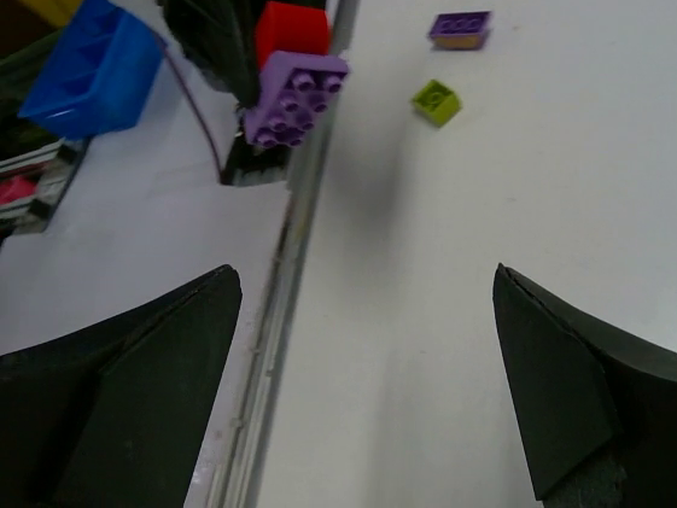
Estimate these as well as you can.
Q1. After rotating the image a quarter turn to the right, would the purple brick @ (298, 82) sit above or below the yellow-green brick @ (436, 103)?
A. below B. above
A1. B

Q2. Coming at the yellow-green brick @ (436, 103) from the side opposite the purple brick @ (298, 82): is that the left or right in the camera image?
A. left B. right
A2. B

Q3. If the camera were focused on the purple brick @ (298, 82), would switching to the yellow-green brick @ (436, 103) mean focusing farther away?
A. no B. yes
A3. B

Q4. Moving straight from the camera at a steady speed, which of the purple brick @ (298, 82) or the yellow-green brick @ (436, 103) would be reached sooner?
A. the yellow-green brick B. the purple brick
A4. B

